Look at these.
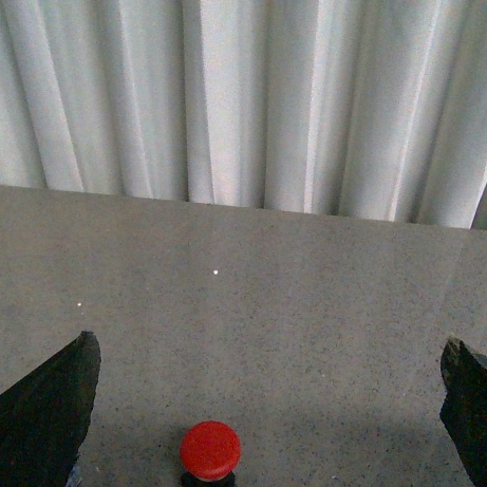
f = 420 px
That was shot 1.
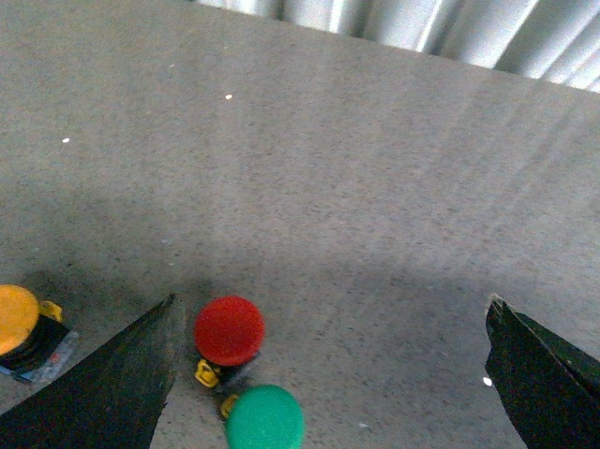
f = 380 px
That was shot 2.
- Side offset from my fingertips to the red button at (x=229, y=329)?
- 4.6 centimetres left
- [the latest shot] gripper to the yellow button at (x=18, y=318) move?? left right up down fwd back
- 14.8 centimetres left; 6.0 centimetres down; 5.9 centimetres forward
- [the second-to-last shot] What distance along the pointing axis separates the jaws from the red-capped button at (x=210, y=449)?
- approx. 9.0 centimetres
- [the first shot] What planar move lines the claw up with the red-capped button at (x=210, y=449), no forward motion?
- 2.0 centimetres left; 16.3 centimetres down
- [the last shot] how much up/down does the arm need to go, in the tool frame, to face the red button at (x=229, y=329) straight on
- 7.4 centimetres down
